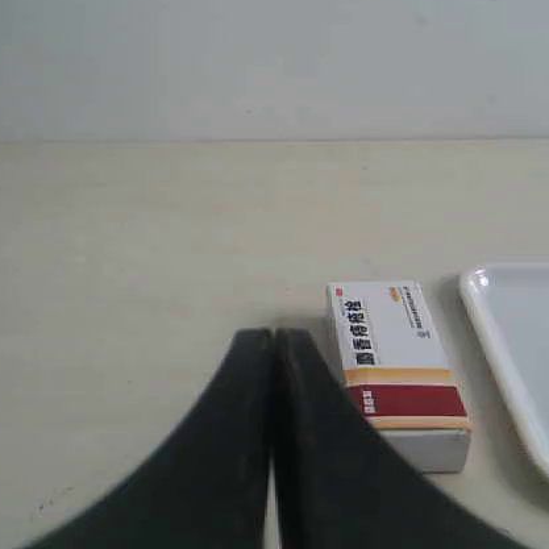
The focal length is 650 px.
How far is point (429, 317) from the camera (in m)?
0.384
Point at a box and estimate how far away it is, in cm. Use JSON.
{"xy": [399, 383], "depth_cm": 33.7}
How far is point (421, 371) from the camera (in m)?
0.344
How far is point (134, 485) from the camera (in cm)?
6.9
